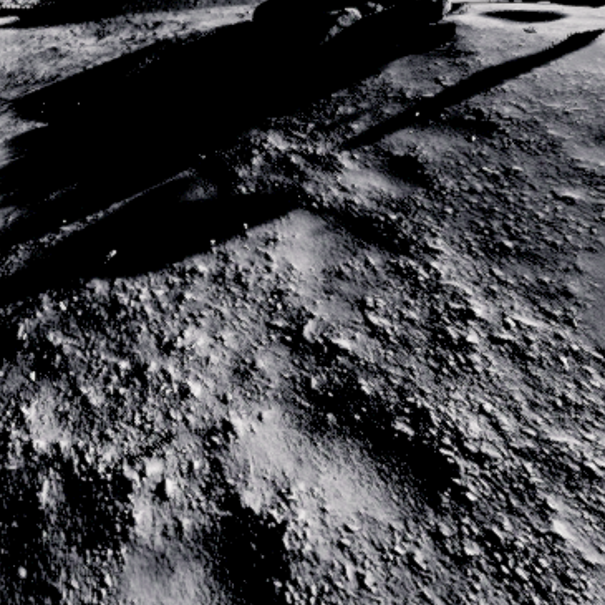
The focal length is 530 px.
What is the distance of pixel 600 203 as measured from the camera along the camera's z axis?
481 centimetres

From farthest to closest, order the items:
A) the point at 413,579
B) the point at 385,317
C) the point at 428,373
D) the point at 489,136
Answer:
the point at 489,136
the point at 385,317
the point at 428,373
the point at 413,579

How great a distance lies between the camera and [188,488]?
2.90m

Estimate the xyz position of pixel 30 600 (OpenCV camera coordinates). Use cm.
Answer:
(-129, 141, 248)

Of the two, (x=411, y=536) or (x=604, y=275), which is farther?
(x=604, y=275)

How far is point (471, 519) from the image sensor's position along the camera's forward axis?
9.45ft

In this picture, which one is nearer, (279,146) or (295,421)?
(295,421)

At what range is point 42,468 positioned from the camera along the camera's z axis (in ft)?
9.62

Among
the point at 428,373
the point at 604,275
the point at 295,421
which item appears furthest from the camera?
the point at 604,275

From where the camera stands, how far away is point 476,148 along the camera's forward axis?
5632 millimetres

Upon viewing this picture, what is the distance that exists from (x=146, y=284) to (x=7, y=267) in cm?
159

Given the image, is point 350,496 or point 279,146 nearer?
point 350,496

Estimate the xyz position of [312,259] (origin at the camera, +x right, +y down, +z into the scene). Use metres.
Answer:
(0.07, -0.37, 4.44)

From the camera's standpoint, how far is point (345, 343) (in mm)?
3745

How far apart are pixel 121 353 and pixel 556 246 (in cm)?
351

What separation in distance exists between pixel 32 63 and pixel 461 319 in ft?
86.5

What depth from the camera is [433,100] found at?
21.2 ft

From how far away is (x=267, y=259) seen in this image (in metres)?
4.43

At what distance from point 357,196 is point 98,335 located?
2.81m

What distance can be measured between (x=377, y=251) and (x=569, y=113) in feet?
9.76

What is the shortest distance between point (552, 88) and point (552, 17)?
2.99 meters

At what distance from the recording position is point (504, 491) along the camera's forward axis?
118 inches

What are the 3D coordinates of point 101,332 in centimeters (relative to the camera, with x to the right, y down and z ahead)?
(-146, 21, 373)
